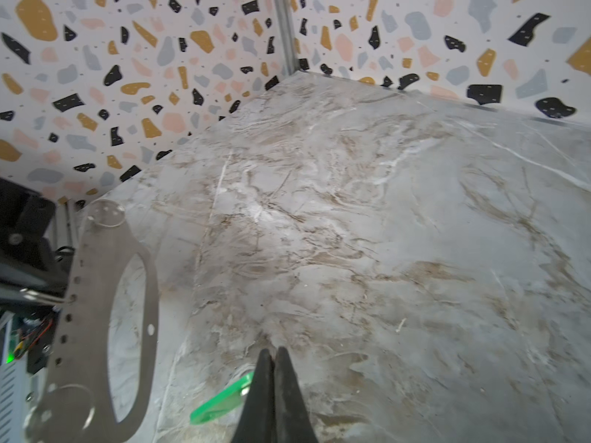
which is nearer, the point at (166, 55) or the point at (214, 295)
Answer: the point at (214, 295)
which is nearer, the point at (554, 278) or the point at (110, 107)
Answer: the point at (554, 278)
which is nearer, the point at (467, 329) or the point at (428, 29)
Answer: the point at (467, 329)
What depth does the camera see the point at (369, 339) at? A rough figure will do. Spell it out.
Answer: twenty-seven centimetres
